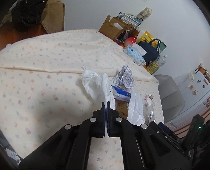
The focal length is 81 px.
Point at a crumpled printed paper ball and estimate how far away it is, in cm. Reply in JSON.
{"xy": [124, 78], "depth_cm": 23.1}
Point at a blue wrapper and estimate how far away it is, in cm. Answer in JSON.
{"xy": [121, 93], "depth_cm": 17.6}
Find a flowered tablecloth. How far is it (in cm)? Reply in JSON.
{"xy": [39, 81], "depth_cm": 12.4}
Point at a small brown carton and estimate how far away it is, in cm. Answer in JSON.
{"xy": [122, 110], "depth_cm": 17.6}
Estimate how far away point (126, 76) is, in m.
0.228
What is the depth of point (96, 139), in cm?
12.4
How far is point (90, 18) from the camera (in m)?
0.826
